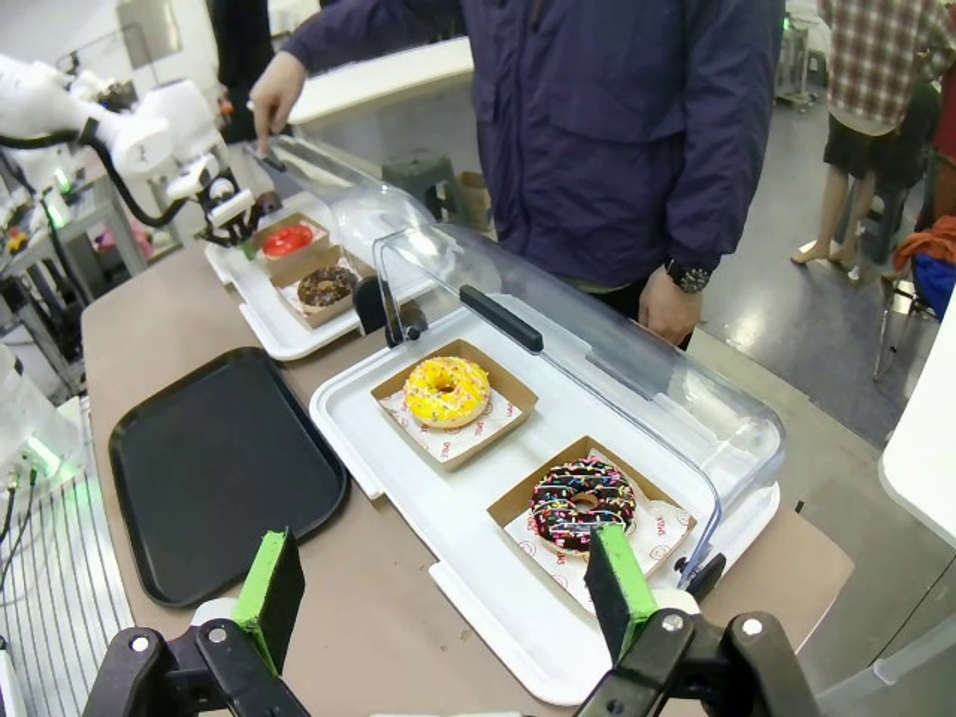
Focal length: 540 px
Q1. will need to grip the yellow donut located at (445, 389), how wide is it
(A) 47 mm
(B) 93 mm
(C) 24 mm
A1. (B) 93 mm

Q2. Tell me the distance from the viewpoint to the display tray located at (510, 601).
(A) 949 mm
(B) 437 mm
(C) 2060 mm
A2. (B) 437 mm

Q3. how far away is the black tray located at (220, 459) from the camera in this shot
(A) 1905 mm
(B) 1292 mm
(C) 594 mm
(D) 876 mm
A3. (C) 594 mm

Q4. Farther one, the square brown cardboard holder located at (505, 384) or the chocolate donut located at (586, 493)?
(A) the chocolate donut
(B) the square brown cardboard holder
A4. (B) the square brown cardboard holder

